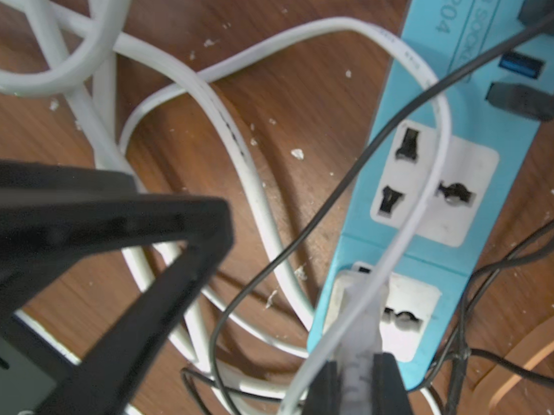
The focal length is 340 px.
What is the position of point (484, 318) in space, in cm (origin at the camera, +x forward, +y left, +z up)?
(14.6, -9.7, -4.8)

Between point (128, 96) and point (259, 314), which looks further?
point (259, 314)

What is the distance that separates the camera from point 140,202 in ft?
0.266

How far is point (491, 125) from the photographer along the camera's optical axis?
101 mm

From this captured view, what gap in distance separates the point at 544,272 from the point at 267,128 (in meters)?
0.134

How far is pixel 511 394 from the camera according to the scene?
157 mm

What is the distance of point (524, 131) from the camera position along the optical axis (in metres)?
0.099

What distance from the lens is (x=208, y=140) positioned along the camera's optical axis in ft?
0.488

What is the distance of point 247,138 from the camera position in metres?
0.143

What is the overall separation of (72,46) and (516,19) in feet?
0.547

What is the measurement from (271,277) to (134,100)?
0.307 feet

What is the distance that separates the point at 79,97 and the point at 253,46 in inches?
2.72

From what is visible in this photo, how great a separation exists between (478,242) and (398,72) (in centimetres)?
6.6

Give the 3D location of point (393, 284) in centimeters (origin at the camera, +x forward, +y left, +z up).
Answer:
(12.9, -4.7, -2.8)

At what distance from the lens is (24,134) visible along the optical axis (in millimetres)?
172

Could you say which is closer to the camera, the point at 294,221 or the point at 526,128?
the point at 526,128

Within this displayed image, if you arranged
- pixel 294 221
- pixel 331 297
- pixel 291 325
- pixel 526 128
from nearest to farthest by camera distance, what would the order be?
pixel 526 128, pixel 331 297, pixel 294 221, pixel 291 325

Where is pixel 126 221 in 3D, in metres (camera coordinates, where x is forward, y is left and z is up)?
(0.080, 0.032, -0.003)

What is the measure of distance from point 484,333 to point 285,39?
15.1cm

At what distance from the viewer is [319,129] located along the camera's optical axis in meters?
0.134

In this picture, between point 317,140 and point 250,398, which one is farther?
point 250,398

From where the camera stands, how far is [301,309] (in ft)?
0.503

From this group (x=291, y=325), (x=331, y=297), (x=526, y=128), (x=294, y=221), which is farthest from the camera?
(x=291, y=325)
